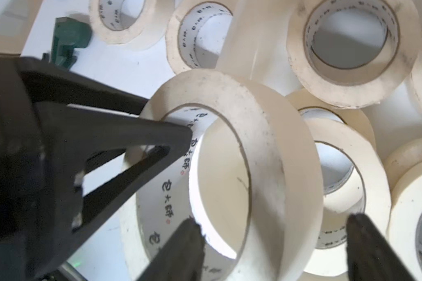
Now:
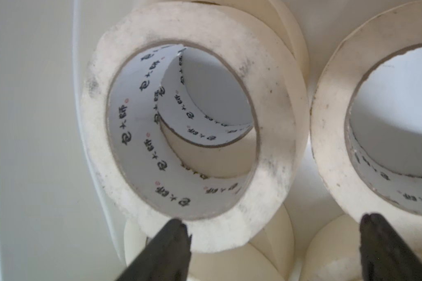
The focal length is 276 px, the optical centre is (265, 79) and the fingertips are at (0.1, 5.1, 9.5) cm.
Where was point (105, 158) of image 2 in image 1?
[298, 49]
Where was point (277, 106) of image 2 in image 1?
[412, 24]
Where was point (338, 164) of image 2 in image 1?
out of view
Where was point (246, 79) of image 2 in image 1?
[396, 11]
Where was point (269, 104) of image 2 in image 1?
[408, 23]
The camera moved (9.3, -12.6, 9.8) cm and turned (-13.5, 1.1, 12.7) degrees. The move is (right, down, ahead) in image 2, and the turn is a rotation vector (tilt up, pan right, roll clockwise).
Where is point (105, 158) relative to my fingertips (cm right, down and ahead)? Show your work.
Same point in image 1: (298, 49)
Lens distortion: small
With the camera's turn undone = (298, 49) rotated by (13.5, -1.1, -12.7) degrees = (279, -26)
Shift in y = -26 − 158 = -184 px
Pixels from centre = -26 − 79 = -105 px
Depth = (focal length × move down − pixels from centre × move ahead) ÷ shift = (276 × (-12.6) − (-105) × 9.8) ÷ (-184) = (-3477.6 − (-1029)) ÷ (-184) = -2448.6 ÷ (-184) = 13.3 cm
Right of the camera ≈ -7.8 cm
Down from the camera ≈ 3.6 cm
From the fingertips = (right, down, depth) − fingertips = (-7.8, 3.6, 13.3) − (0.1, 5.1, 9.5) = (-7.9, -1.5, 3.8) cm
Between the fingers? no
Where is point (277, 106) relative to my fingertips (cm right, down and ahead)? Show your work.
Same point in image 1: (412, 24)
Lens distortion: small
With the camera's turn undone = (412, 24) rotated by (13.5, -1.1, -12.7) degrees = (394, -81)
Shift in y = -81 − 106 = -187 px
Pixels from centre = -81 − 79 = -160 px
Depth = (focal length × move down − pixels from centre × move ahead) ÷ shift = (276 × (-12.6) − (-160) × 9.8) ÷ (-187) = (-3477.6 − (-1568)) ÷ (-187) = -1909.6 ÷ (-187) = 10.2 cm
Right of the camera = (x − centre x) × depth ÷ focal length = (277 − 265) × 10.2 ÷ 276 = 0.4 cm
Down from the camera = (y − centre y) × depth ÷ focal length = (106 − 79) × 10.2 ÷ 276 = 1.0 cm
From the fingertips = (right, down, depth) − fingertips = (0.4, 1.0, 10.2) − (0.1, 5.1, 9.5) = (0.3, -4.1, 0.7) cm
Between the fingers? no
